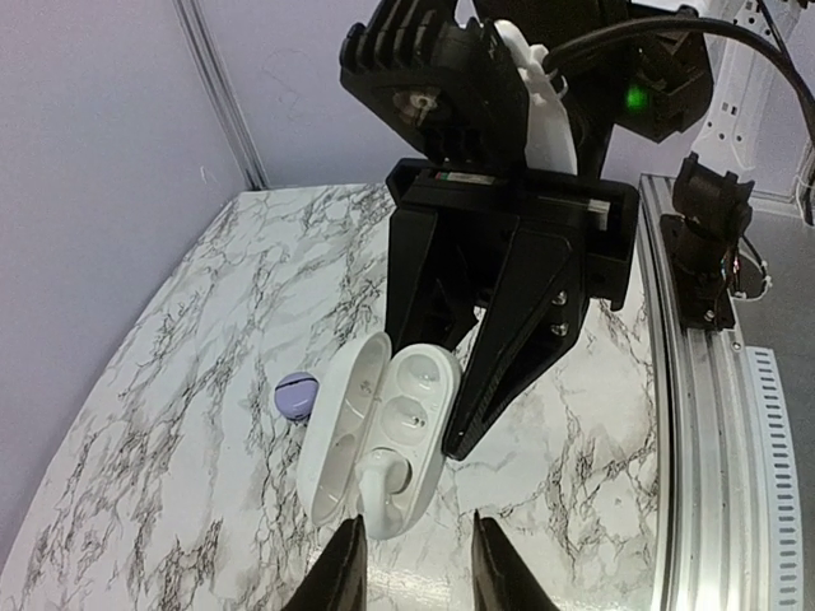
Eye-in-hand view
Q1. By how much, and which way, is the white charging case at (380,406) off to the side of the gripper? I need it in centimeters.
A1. 1.2 centimeters to the left.

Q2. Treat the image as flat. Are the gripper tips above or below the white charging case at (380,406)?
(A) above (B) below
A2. (B) below

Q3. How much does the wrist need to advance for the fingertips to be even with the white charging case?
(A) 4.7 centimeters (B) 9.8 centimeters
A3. (A) 4.7 centimeters

